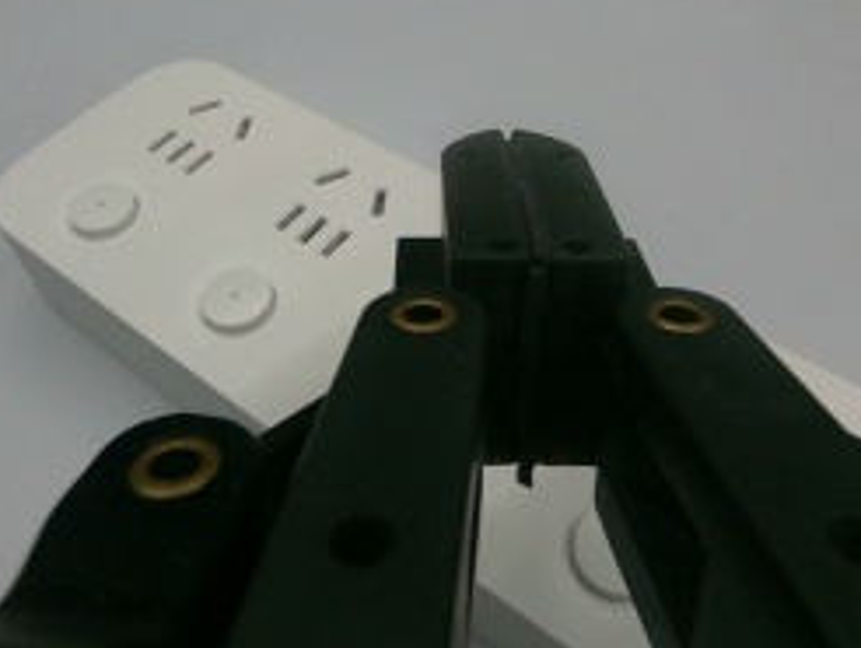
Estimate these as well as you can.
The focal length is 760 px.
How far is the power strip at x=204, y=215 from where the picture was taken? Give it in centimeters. 16.5 centimeters
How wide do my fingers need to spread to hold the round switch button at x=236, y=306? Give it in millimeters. 13 millimeters
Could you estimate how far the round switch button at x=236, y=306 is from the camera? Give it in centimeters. 14.7 centimeters
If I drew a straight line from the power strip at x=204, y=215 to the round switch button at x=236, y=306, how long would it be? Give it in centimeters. 2.8 centimeters
